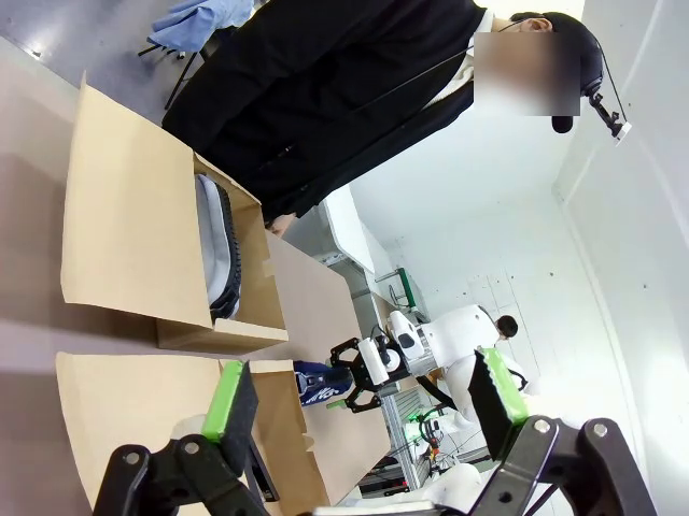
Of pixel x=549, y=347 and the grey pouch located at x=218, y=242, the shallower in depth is the grey pouch located at x=218, y=242.
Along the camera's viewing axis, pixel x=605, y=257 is 2.95 m out.
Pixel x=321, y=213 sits 1.50 m from the camera.
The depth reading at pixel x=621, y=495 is 0.06 m.
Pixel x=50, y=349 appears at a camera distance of 0.28 m.
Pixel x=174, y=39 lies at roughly 1.65 m from the camera.
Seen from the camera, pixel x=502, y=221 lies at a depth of 3.71 m.
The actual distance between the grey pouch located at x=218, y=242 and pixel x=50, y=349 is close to 0.24 m.
